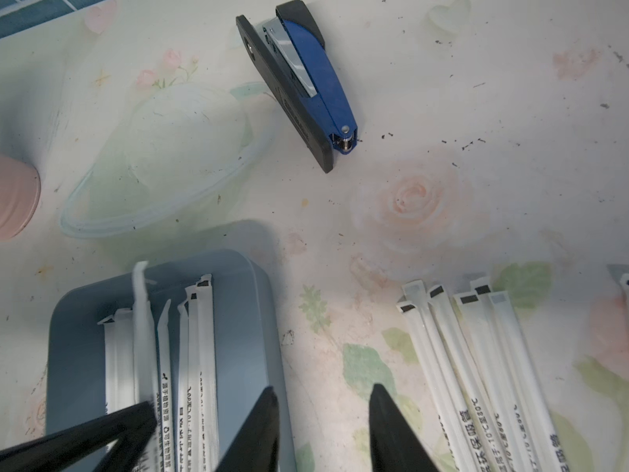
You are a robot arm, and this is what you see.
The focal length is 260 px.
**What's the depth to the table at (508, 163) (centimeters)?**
20.3 cm

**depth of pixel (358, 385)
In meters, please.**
0.192 m

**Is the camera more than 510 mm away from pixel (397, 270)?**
nope

